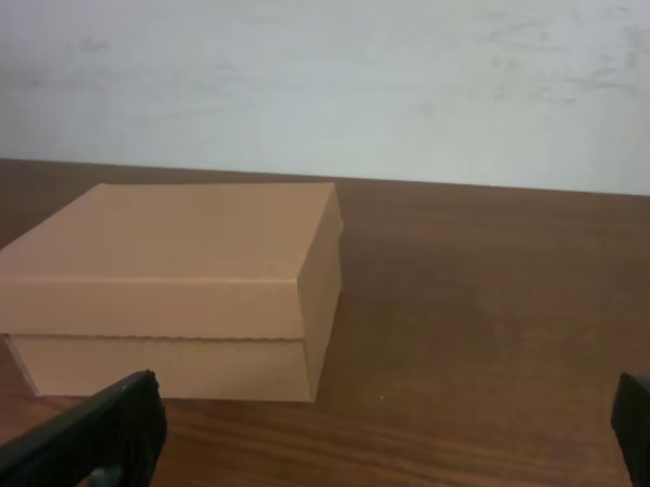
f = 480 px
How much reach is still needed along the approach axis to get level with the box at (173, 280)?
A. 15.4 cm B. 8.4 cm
A

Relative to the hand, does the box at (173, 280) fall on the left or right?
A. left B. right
A

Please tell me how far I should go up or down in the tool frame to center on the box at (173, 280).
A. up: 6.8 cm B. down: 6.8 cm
B

